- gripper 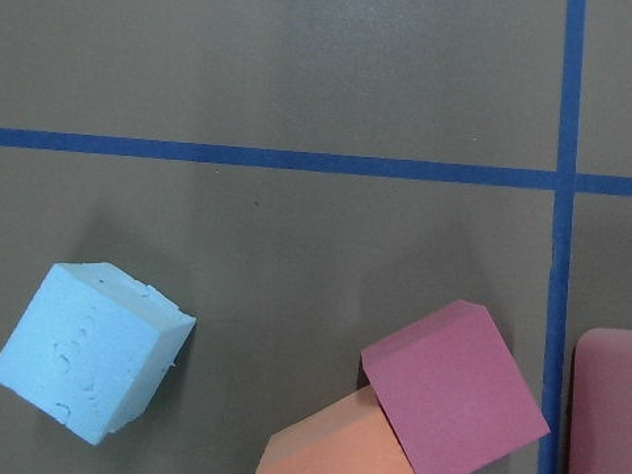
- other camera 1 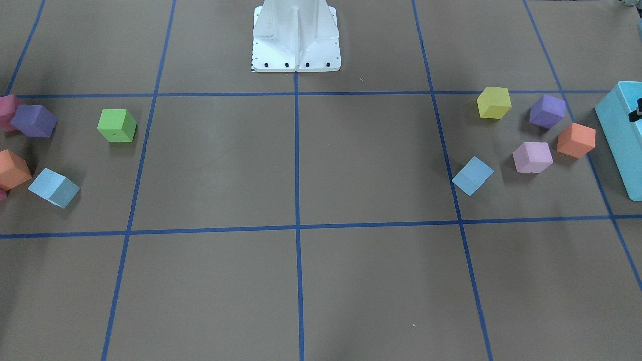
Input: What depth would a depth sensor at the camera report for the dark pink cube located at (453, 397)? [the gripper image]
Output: The z-distance from the camera to the dark pink cube located at (453, 397) is 10.5 in.
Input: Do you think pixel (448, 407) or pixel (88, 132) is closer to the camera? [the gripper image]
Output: Between pixel (448, 407) and pixel (88, 132), the one more in the foreground is pixel (448, 407).
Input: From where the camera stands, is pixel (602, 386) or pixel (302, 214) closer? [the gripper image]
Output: Between pixel (302, 214) and pixel (602, 386), the nearer to the camera turns out to be pixel (602, 386).
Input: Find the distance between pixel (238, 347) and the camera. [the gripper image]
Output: The range from the camera to pixel (238, 347) is 13.5 in.
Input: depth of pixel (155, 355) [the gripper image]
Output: The z-distance from the camera to pixel (155, 355) is 11.4 in.
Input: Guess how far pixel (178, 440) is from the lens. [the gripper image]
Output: Looking through the camera, pixel (178, 440) is about 13.2 in away.
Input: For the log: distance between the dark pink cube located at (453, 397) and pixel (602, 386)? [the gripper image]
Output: In the real scene, the dark pink cube located at (453, 397) and pixel (602, 386) are separated by 3.5 in, point to point.
